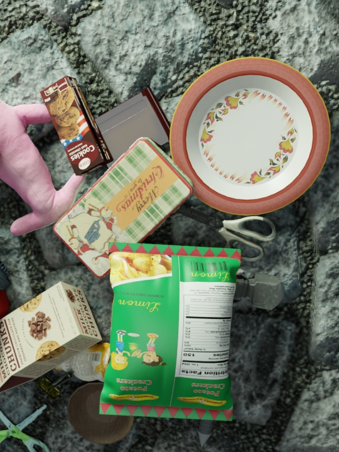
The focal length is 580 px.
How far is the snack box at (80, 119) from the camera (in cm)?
87.5
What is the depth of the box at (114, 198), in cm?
86.9
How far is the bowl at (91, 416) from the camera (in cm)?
99.4
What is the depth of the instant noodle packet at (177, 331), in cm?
84.6
